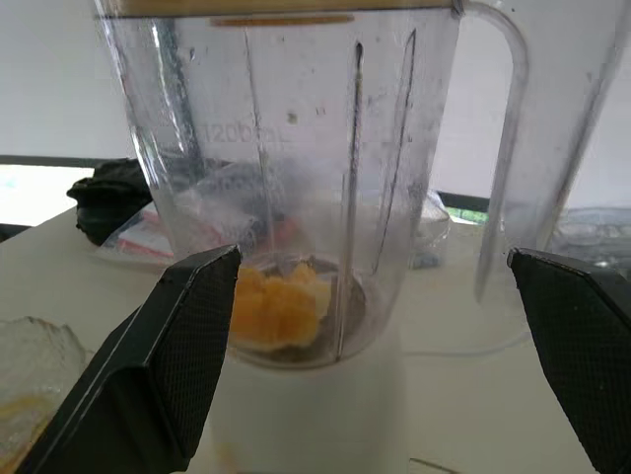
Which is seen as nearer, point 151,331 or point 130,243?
point 151,331

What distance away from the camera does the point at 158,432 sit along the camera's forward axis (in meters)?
0.06

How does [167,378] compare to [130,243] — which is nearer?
[167,378]

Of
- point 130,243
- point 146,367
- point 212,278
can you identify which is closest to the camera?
point 146,367

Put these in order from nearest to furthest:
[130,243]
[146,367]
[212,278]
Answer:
[146,367] → [212,278] → [130,243]

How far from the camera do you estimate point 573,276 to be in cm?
7.6

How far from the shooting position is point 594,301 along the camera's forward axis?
0.07 m

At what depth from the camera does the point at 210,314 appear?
7.9 centimetres

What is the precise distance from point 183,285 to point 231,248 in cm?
3.2

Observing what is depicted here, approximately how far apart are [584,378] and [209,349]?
0.237 ft

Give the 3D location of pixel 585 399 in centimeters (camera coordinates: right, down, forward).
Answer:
(5.2, 3.1, 7.3)

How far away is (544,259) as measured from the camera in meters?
0.09

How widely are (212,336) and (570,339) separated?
7.2cm

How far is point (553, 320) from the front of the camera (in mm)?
82

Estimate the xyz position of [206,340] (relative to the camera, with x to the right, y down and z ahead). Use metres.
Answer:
(-0.021, 0.021, 0.075)

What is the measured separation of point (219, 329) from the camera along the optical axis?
83mm

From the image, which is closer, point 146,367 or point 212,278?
point 146,367

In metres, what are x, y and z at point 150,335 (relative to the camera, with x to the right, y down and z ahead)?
(-0.026, 0.016, 0.062)

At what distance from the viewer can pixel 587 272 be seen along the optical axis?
75mm

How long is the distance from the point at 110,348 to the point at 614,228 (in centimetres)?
52.0

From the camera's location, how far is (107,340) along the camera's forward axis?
2.49 inches

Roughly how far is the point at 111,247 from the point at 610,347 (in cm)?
48.7

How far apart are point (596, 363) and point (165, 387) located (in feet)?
0.25
